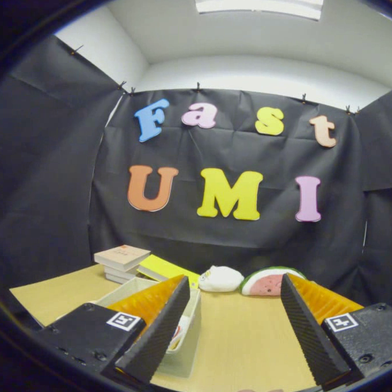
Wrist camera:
Where along the depth axis is the watermelon-slice cushion located at column 267, row 281, counting from the camera in cm?
Answer:
63.0 centimetres or so.
How far apart are the surface at column 239, row 104 and the surface at column 154, row 187 in real space, point to point in cm?
Answer:
Just about 88.2 centimetres.
Find the depth of the surface at column 239, row 104. Use cm.
Answer:
Somewhere near 115.6 centimetres.
How far from the camera would you say the surface at column 358, row 132 is in cm?
Answer:
Its depth is about 90.6 centimetres.
How much distance lies between the surface at column 300, row 223 and the watermelon-slice cushion located at column 267, row 281, point to point in cm?
Answer:
Somewhere around 50.1 centimetres.
Estimate, in the real 3D scene, the distance from the surface at column 157, row 135 to the surface at column 293, row 261. Use cm.
Answer:
Roughly 128.0 centimetres in a straight line.
Is the surface at column 157, row 135 located more distant from the camera compared to the surface at column 293, row 261?
Answer:
Yes.
